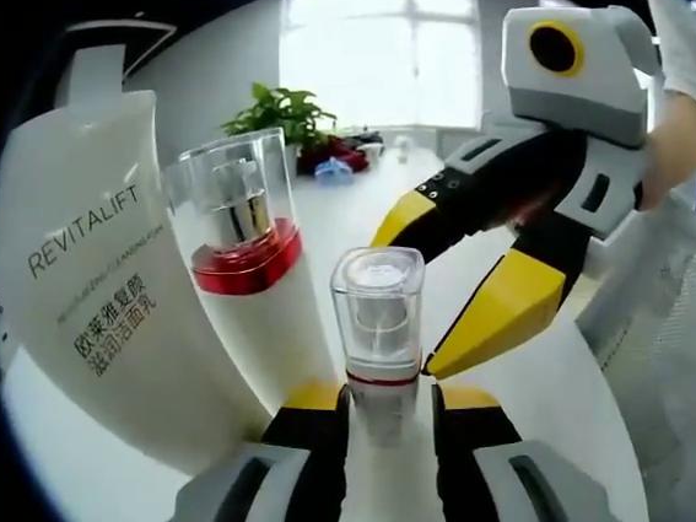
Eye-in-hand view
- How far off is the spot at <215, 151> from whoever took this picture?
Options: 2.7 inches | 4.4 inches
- 2.7 inches
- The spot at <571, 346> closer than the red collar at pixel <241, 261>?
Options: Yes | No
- No
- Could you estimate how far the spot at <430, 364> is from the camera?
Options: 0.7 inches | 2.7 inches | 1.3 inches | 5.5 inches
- 2.7 inches
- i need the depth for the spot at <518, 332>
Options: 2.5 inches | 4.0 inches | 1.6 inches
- 2.5 inches
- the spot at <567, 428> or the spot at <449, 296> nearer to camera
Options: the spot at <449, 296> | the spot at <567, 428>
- the spot at <567, 428>
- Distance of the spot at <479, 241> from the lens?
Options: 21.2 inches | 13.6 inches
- 13.6 inches
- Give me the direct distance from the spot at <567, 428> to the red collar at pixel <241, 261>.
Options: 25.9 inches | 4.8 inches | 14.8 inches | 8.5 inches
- 8.5 inches
